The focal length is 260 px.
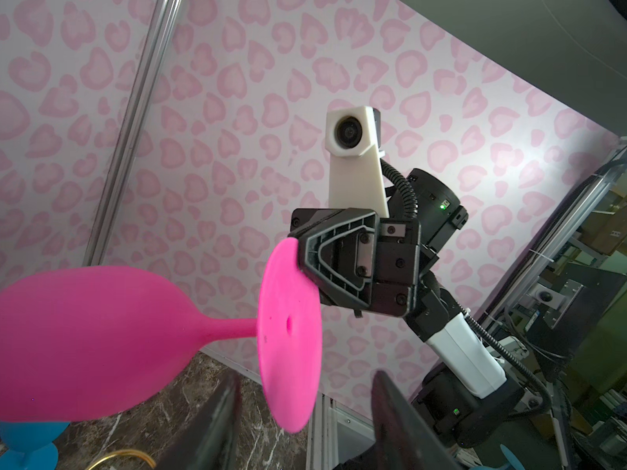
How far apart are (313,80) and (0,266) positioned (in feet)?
2.436

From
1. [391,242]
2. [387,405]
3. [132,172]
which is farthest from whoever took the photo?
[132,172]

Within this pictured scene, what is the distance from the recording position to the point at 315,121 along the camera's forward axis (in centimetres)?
64.0

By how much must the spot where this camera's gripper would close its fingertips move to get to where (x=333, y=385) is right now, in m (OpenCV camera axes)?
(0.063, 0.386, 0.725)

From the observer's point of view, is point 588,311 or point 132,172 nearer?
point 588,311

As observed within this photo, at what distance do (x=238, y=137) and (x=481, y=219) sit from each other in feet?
2.101

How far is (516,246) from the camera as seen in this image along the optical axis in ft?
2.257

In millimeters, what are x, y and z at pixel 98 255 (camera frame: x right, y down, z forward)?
(-603, 53, 712)

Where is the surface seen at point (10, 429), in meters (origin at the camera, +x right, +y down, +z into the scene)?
(-0.378, 0.227, 0.313)

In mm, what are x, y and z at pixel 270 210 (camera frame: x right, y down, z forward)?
(-116, -61, 699)

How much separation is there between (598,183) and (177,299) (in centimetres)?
85.7

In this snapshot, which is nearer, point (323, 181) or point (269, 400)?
point (269, 400)

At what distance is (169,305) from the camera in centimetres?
13.5

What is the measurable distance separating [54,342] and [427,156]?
705mm

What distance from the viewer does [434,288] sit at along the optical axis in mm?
294

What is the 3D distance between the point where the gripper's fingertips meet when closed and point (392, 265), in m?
0.120

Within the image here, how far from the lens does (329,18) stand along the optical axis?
0.585 meters

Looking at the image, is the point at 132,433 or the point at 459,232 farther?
the point at 459,232

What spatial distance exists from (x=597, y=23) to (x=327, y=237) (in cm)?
263.7

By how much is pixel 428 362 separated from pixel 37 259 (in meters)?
1.021

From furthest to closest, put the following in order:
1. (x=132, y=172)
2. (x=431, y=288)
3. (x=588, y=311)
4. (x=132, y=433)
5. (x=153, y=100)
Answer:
(x=132, y=172) > (x=153, y=100) > (x=588, y=311) > (x=132, y=433) > (x=431, y=288)

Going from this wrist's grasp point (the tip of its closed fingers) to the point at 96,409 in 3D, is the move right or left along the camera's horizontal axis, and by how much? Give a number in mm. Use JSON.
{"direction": "left", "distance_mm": 109}

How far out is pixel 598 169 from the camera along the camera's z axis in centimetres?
61.4

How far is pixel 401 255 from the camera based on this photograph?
0.192 metres

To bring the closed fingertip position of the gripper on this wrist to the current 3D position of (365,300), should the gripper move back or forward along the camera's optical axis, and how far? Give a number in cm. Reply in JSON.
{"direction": "forward", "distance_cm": 9.3}

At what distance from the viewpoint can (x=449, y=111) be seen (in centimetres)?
62.8

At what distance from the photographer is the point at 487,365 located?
0.353 meters
